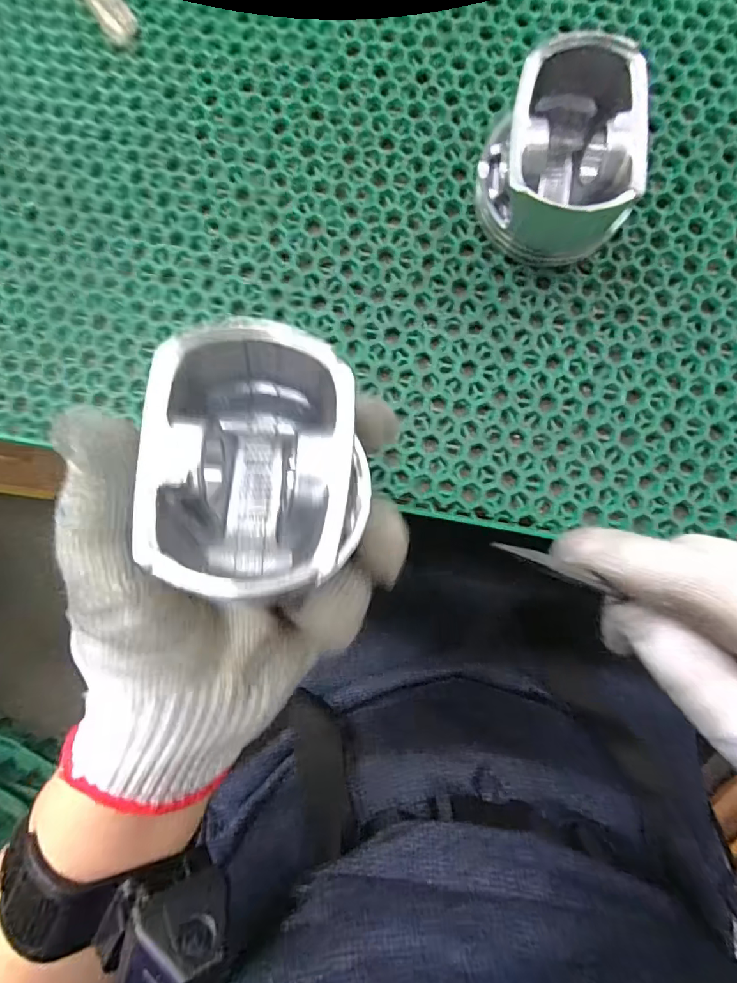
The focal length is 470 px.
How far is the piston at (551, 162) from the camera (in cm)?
22.2
